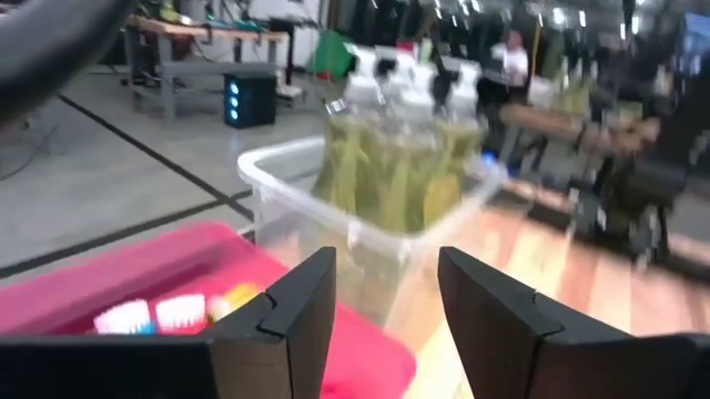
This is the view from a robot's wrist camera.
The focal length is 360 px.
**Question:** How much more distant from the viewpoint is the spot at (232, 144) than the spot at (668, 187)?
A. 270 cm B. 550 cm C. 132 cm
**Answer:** A

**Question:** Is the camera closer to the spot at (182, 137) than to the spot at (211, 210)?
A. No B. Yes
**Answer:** A

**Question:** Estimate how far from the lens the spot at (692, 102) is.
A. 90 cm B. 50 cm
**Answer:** B

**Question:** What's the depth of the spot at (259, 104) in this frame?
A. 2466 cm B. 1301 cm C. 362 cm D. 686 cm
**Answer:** C

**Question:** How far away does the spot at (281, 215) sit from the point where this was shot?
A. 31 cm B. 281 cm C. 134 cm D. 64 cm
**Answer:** A

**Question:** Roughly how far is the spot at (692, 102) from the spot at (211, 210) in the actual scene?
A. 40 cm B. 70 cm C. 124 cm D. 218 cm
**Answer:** D

